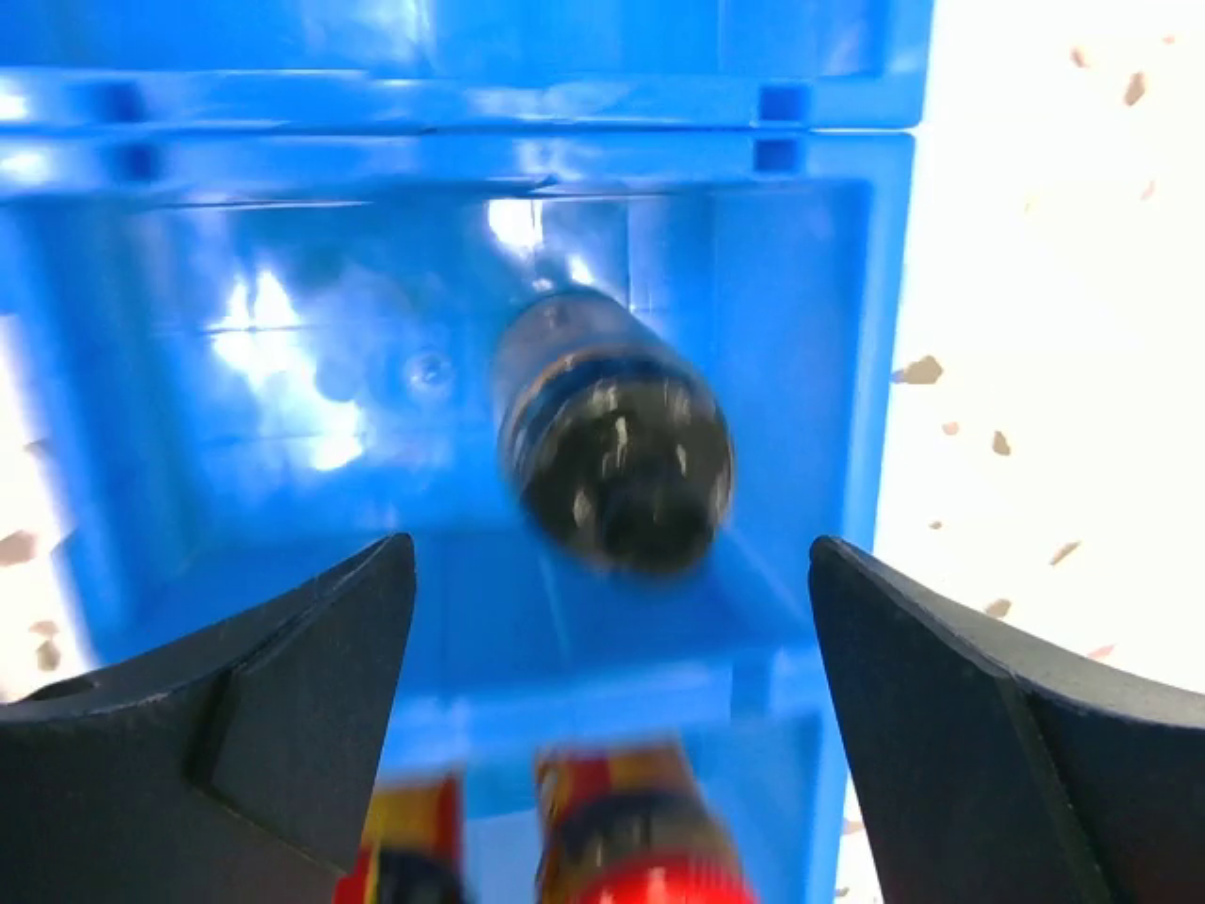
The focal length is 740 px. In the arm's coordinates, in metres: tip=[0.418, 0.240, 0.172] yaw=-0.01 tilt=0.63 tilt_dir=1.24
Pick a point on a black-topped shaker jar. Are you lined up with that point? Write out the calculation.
Black-topped shaker jar: at (614, 445)
Spot straight below the gripper: (598, 530)
Gap right in the image ≈ 0.008 m
Gap up in the image ≈ 0.014 m
Image right, in the arm's axes = (cos(yaw), sin(yaw)) = (cos(-0.01), sin(-0.01)) = (1.000, -0.010)
Image up, in the arm's axes = (-sin(yaw), cos(yaw)) = (0.010, 1.000)
Move = gap right * image right + gap up * image up = 0.008 * (1.000, -0.010) + 0.014 * (0.010, 1.000) = (0.008, 0.014) m
New position = tip + move = (0.418, 0.240) + (0.008, 0.014) = (0.426, 0.254) m
Length of the move = sqrt(0.008^2 + 0.014^2) = 0.016 m
Lined up (within 0.02 m)? 0.016 < 0.02, so yes
